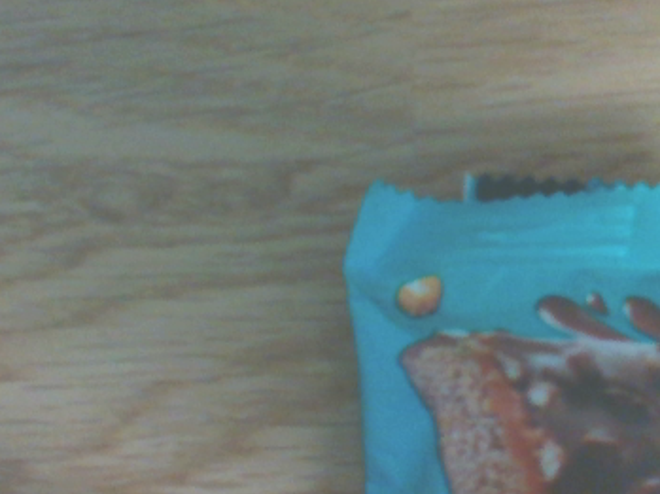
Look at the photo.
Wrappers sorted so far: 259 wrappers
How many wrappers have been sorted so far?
259 wrappers

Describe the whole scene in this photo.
A blue-green snack wrapper lies on a surface with a wood-grain look, at the lower right of a slightly blurry view. The wrapper is printed with a chocolate-coated treat, brown drips and a small round golden piece. The rest of the surface in view is empty.

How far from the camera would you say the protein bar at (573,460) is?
136 mm

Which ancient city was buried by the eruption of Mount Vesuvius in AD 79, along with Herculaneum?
Pompeii

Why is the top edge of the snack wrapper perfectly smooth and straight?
It isn't smooth; the wrapper's top edge is jagged, with a zigzag cut.

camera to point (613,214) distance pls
140 mm

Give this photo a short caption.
Snack wrapper on a wood-grain surface

